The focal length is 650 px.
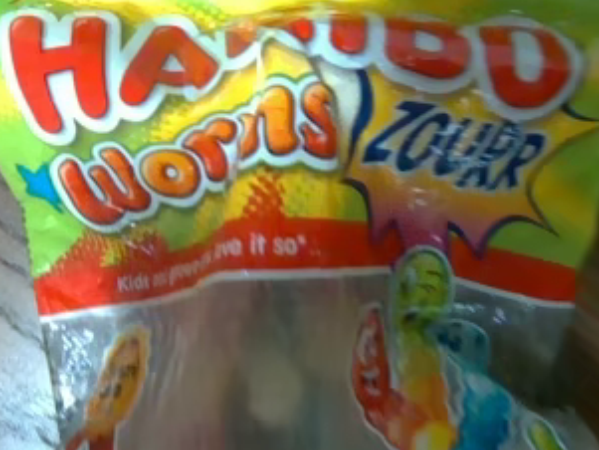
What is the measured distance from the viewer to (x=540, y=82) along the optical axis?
0.12 m

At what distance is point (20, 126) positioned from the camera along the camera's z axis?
4.90 inches

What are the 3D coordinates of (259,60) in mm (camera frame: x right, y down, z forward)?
(-7, -29, 119)

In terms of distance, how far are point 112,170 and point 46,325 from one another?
0.119 ft

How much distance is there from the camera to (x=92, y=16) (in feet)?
0.40

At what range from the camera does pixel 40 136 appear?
0.12 meters

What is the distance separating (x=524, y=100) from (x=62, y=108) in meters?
0.09

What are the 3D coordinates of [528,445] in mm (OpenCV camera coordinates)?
(42, 40, 114)

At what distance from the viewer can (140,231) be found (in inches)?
4.91

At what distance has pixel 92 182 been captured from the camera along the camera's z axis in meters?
0.12

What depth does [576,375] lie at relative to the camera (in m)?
0.15

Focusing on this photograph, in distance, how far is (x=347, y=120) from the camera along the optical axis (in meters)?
0.12

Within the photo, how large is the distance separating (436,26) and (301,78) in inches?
1.04

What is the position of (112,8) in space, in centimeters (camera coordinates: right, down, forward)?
(-3.4, -3.9, 12.1)

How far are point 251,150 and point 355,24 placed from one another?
1.15 inches

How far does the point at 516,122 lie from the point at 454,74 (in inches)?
0.62

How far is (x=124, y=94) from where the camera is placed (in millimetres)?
121

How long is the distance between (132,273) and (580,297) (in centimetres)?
10.3
